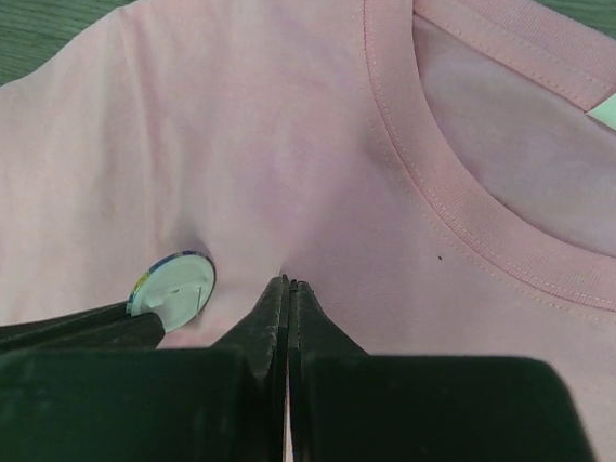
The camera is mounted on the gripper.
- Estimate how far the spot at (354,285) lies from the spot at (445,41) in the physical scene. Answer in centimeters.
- About 9.5 centimeters.
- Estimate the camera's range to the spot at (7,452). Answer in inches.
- About 1.2 inches.
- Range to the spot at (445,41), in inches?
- About 5.8 inches.
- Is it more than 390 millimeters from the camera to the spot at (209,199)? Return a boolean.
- False
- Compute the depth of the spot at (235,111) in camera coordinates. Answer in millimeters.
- About 180 millimeters.
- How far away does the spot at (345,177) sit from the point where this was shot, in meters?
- About 0.166 meters.
